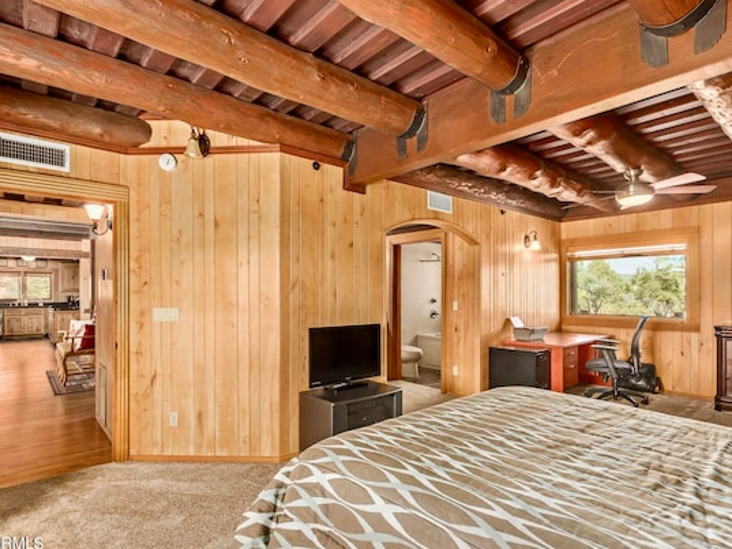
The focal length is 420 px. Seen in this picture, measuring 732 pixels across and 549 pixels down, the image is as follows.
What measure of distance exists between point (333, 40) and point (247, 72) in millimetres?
514

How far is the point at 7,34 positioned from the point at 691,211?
6.73 metres

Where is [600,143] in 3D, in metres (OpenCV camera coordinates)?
(1.80, -1.00, 3.14)

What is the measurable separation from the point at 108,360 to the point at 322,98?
3156 millimetres

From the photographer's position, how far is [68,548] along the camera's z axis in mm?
2303

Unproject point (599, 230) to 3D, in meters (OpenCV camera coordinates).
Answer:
(3.47, -0.65, 6.07)

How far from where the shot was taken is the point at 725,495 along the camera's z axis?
4.36 ft

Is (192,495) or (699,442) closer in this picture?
(699,442)

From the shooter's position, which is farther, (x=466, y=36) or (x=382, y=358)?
(x=382, y=358)

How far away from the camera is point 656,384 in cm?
540

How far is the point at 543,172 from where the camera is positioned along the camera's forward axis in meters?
4.10

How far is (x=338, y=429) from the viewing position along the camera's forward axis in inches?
124

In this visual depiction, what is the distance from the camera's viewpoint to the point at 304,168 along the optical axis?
3.71 meters

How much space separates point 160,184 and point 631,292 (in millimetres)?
6043

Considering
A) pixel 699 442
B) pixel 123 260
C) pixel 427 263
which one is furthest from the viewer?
pixel 427 263

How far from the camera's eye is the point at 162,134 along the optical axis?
356 centimetres

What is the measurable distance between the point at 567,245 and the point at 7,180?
6.59m

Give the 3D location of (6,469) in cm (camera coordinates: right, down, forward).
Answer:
(-276, 150, 333)

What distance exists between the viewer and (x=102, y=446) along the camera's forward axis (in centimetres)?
383

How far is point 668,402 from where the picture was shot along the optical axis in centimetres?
487

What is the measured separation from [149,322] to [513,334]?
4.30 m

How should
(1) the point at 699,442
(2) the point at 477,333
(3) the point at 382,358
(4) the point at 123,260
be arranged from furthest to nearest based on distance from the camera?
(2) the point at 477,333 > (3) the point at 382,358 > (4) the point at 123,260 > (1) the point at 699,442

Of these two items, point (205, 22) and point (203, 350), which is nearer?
point (205, 22)
